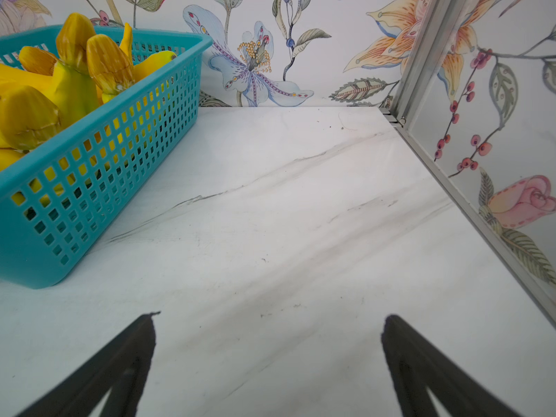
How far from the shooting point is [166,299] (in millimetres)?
183

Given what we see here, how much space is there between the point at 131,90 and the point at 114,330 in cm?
17.6

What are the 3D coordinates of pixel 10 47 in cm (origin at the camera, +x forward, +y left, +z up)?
(27.4, 34.0, 19.0)

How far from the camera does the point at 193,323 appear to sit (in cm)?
17.4

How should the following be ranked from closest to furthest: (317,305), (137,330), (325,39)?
(137,330) < (317,305) < (325,39)

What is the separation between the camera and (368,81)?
17.25 inches

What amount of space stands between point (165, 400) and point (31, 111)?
21.0 cm

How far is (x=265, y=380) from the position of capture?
6.12 inches

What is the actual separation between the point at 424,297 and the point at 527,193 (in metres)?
0.206

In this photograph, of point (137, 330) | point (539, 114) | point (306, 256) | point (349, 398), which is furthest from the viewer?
point (539, 114)

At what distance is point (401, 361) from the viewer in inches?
3.49

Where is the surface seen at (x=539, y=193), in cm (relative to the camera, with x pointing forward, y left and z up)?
(27.2, -29.1, 1.6)

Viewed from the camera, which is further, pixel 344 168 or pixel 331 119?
pixel 331 119

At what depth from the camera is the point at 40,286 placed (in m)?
0.173

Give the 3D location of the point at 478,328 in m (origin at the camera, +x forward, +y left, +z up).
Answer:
(0.188, -0.152, -0.084)

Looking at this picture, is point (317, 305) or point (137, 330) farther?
point (317, 305)

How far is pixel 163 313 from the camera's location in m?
0.177

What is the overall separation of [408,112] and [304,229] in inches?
14.53

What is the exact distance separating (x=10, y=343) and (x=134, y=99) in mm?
187

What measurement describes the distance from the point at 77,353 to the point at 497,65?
1.711 feet

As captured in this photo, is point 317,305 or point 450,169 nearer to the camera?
point 317,305

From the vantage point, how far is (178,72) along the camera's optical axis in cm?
26.1

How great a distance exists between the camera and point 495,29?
30.9 cm
